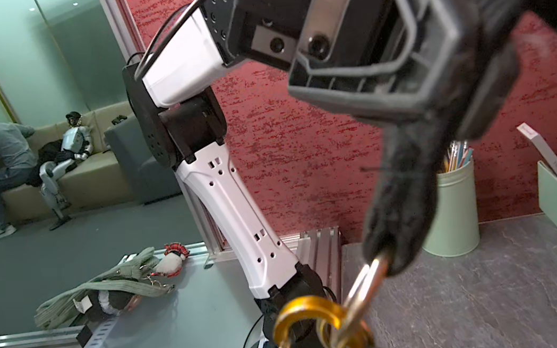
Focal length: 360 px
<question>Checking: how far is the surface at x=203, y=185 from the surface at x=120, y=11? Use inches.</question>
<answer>16.6 inches</answer>
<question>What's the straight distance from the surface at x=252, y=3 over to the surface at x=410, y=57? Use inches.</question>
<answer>3.1 inches</answer>
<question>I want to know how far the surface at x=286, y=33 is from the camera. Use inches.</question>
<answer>5.4 inches</answer>
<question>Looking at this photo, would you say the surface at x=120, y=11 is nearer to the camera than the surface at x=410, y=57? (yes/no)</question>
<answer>no</answer>
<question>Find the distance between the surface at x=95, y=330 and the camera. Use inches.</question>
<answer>29.7 inches</answer>
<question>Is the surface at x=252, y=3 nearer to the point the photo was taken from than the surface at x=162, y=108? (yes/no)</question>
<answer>yes</answer>
